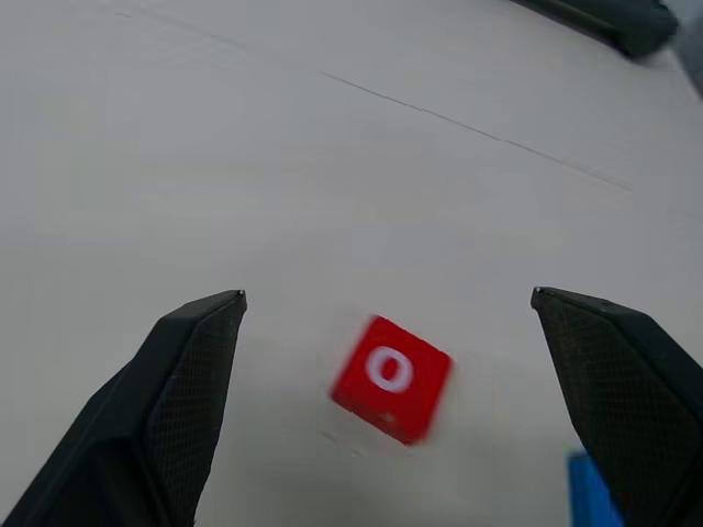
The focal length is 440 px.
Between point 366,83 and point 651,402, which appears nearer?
point 651,402

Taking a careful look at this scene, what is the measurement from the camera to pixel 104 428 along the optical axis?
57mm

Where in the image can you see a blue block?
(600,488)

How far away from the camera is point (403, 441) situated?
0.426ft

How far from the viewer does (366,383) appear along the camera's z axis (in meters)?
0.129

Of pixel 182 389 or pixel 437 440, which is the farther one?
pixel 437 440

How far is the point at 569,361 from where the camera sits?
3.51 inches

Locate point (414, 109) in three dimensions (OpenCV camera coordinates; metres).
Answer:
(0.040, -0.089, 0.249)

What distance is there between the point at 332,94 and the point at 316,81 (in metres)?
0.013

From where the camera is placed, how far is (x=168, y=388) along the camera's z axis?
0.210 ft

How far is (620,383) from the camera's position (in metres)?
0.072

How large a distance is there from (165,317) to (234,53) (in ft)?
0.665

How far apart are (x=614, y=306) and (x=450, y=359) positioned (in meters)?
0.063

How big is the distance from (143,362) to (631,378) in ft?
0.254

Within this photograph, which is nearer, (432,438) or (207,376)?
(207,376)

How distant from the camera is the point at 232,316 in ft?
0.314

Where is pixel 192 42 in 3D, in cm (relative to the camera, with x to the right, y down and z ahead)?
(-8.2, -11.9, 23.2)

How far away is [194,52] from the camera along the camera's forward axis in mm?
227
